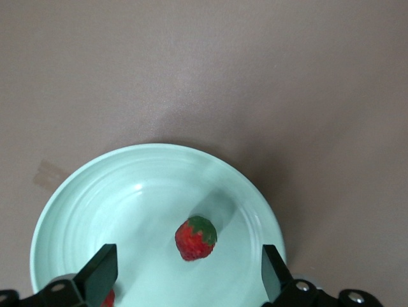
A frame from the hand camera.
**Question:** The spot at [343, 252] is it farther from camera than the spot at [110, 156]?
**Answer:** Yes

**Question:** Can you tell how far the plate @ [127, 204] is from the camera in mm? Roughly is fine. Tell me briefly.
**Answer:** The distance from the camera to the plate @ [127, 204] is 207 mm.

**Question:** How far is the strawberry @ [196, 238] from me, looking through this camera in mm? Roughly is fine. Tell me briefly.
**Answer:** The distance between the lens and the strawberry @ [196, 238] is 184 mm.

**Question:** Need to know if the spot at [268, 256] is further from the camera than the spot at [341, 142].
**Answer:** No

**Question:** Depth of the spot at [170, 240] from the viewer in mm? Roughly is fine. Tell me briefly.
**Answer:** The camera sees the spot at [170, 240] at a depth of 211 mm.

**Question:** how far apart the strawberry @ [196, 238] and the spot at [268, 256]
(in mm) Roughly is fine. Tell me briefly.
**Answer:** The vector from the strawberry @ [196, 238] to the spot at [268, 256] has a length of 65 mm.

